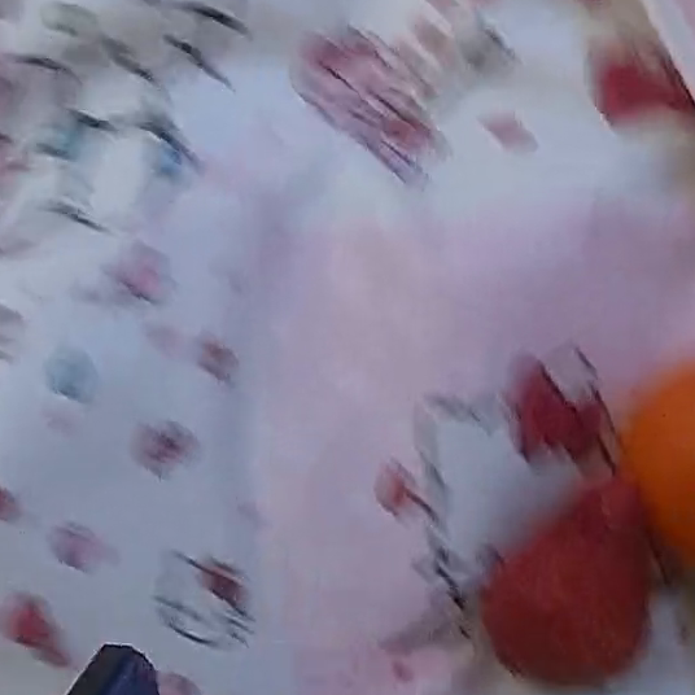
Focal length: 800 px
### Determine the physical width of the strawberry @ (563, 610).
About 0.036 m.

